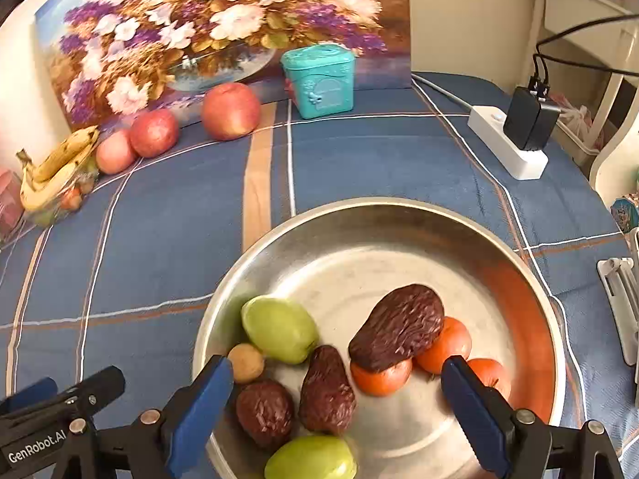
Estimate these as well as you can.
If the dark wrinkled date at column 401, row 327 and the white power strip were slid sideways until both sat on one line of sight from the camera, which would block the view of the other, the dark wrinkled date or the white power strip?
The dark wrinkled date
Say the white power strip is blown leftward. Does it drift toward the edge or the middle of the image?
The middle
Would the white power strip need a longer hook than the dark wrinkled date to pull it in to the camera?
Yes
